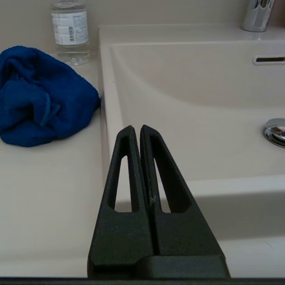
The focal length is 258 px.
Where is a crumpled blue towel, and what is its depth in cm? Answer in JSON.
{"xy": [34, 97], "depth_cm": 26.6}
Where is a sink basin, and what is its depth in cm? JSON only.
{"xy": [201, 107], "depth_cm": 49.2}
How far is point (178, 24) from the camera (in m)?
0.55
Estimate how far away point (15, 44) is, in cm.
54.2
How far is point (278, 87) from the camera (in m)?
0.49
